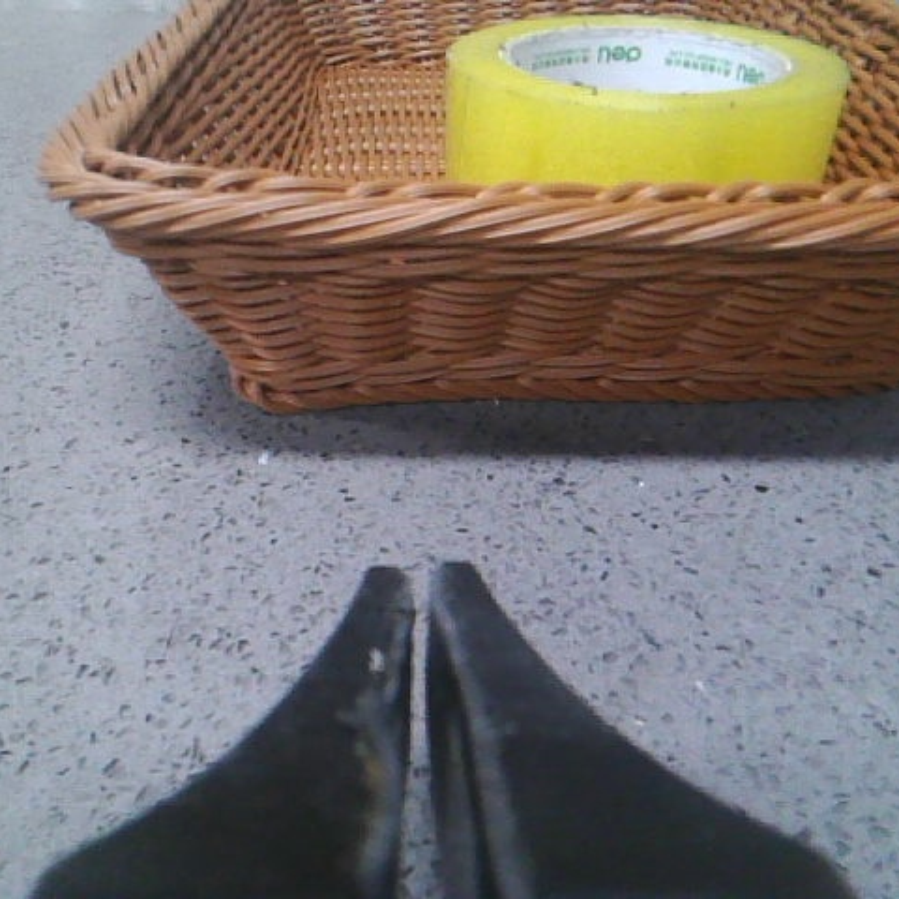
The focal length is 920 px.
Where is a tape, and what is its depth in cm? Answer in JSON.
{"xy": [568, 98], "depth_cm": 22.9}
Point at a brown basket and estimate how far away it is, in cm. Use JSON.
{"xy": [255, 154], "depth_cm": 30.9}
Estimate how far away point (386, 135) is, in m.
0.372
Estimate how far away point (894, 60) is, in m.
0.293
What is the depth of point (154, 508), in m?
0.205
